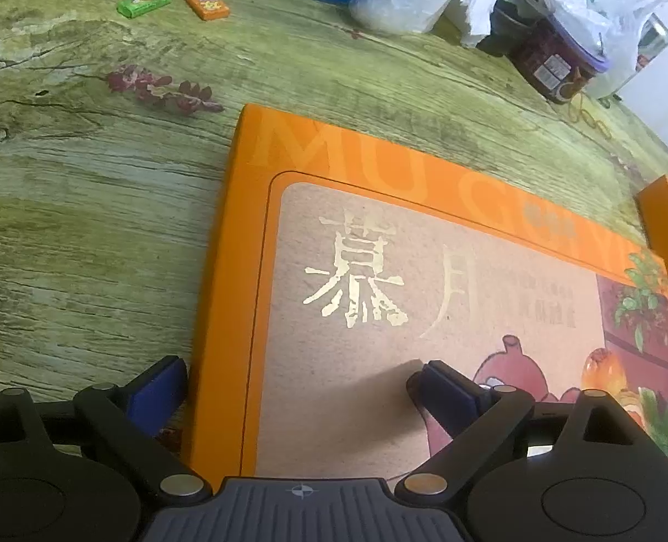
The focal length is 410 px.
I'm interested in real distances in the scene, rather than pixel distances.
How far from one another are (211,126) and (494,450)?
204 millimetres

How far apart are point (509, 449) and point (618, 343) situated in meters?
0.181

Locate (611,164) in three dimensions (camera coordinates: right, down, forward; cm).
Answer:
(32.9, -12.3, 39.6)

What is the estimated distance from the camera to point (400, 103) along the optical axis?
0.902 ft

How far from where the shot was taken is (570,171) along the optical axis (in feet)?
1.115

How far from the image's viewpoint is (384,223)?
0.551ft

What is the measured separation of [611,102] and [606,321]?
0.494m

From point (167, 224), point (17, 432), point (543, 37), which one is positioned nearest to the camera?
point (17, 432)

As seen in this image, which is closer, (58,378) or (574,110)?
(58,378)

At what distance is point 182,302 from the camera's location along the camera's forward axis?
17.1 centimetres

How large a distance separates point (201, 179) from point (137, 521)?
174mm

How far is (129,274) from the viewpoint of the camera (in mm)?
166

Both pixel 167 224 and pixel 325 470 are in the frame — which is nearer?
pixel 325 470

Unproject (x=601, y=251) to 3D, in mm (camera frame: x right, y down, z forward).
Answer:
(171, -12, 224)

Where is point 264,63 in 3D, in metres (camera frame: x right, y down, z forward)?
(-0.044, -0.135, 0.242)

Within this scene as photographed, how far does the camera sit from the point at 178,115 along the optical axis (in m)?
0.205

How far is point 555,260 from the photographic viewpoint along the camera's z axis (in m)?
0.201

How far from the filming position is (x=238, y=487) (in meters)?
0.061

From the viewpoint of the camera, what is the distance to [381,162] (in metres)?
0.179

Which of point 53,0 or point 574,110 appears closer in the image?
point 53,0

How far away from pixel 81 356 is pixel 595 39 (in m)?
0.546

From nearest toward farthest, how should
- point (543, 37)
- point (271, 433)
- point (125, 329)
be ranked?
point (271, 433), point (125, 329), point (543, 37)

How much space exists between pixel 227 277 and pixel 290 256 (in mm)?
24
